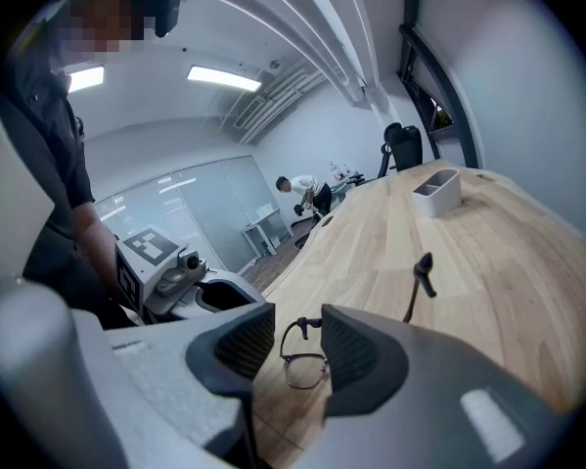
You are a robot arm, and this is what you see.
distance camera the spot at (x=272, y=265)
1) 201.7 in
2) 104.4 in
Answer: 2
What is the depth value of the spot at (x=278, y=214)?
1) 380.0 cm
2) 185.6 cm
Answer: 1
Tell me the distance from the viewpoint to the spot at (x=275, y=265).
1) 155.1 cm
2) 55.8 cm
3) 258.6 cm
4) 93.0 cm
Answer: 3
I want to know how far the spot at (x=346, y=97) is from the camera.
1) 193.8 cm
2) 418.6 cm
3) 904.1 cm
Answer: 1
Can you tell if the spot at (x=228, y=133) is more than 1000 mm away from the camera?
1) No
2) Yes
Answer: 2
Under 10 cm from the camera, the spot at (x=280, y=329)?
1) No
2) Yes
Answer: 1
